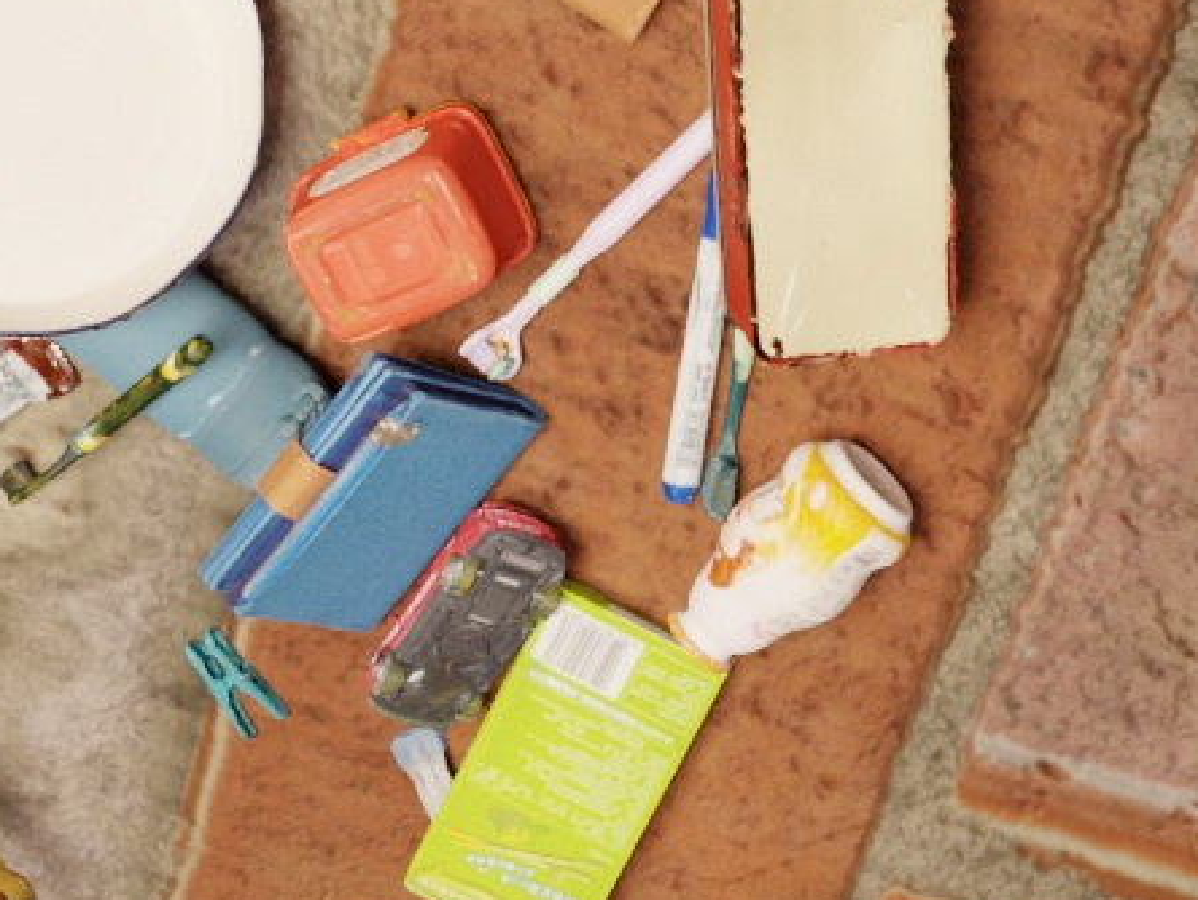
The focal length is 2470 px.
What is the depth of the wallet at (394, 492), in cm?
105.1
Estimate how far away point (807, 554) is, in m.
1.005
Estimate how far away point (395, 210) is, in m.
0.968
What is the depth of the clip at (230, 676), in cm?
113.5
